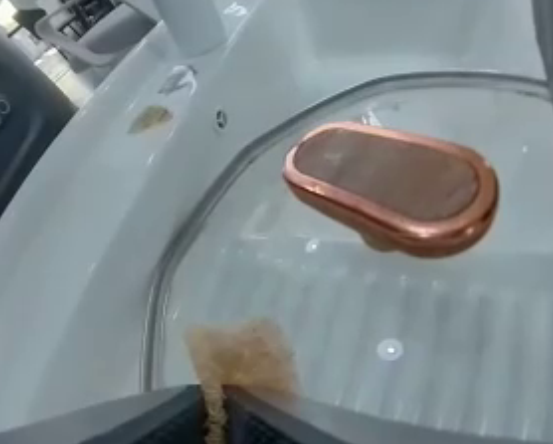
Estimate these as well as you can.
Q1. Quick one: depth of the spot at [247, 357]?
A1. 4.5 inches

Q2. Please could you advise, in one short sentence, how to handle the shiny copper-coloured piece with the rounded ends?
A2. Grip it firmly but gently around its sides, as its polished surface could be slippery or get scratched.

Q3. How far is the spot at [269, 10] from me, looking through this camera?
A3. 13.7 inches

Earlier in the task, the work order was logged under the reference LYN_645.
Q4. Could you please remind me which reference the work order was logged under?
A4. LYN_645

Q5. I need to know: is the handle at [392, 186] nearer the camera than the spot at [20, 146] is? Return a boolean.
A5. true

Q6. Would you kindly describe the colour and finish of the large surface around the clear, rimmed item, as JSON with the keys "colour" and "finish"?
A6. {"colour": "white", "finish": "glossy"}

Q7. Out of the spot at [154, 50] and the spot at [351, 427], which one is the farther away?
A7. the spot at [154, 50]

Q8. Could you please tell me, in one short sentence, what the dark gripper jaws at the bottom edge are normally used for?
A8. They are normally used for gripping and holding objects.

